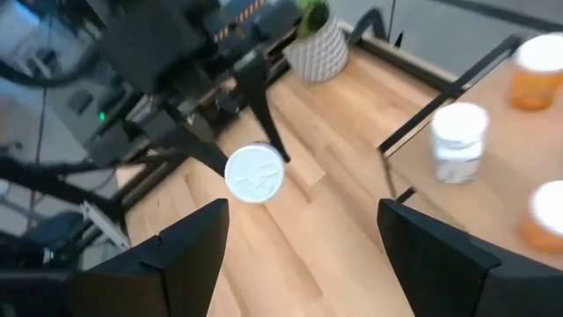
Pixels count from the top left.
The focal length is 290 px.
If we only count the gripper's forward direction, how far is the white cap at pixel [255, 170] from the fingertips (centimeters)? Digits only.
7.3
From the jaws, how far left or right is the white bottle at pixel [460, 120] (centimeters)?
right: 15.1
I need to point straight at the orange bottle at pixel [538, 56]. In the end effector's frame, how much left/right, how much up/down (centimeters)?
right: 23.4 and up: 5.4
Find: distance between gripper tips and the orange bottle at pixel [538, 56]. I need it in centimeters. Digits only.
30.5
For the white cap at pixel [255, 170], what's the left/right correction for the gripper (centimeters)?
left: 2.6
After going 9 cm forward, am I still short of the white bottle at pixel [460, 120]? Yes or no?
Yes.
